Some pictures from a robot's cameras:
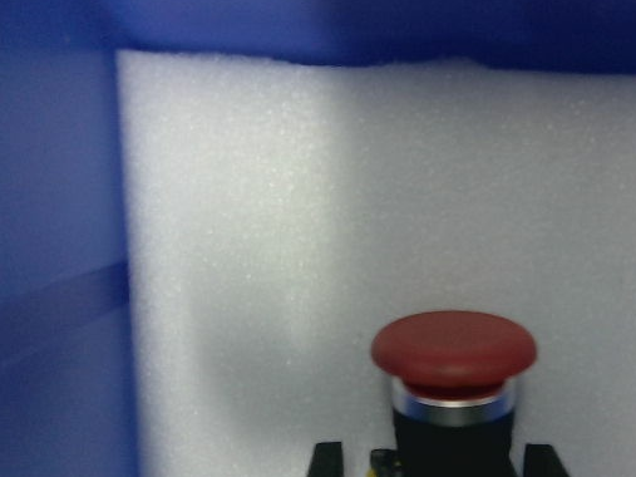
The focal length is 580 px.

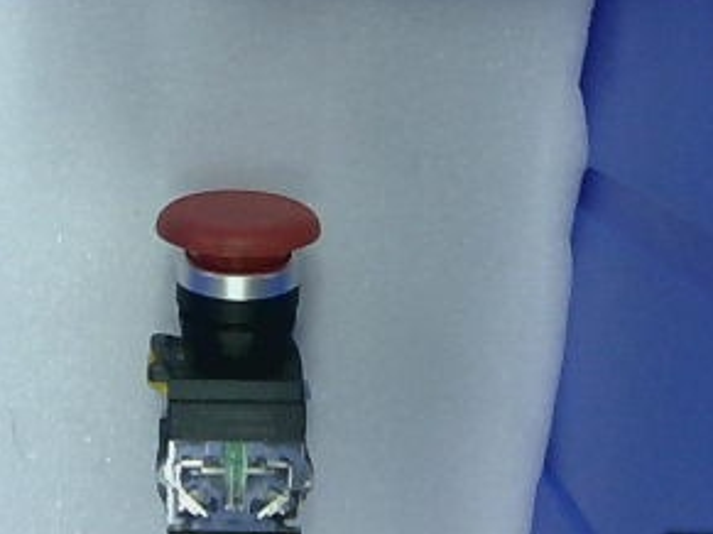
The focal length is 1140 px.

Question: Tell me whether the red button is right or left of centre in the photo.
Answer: Left

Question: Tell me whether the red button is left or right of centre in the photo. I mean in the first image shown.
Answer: Right

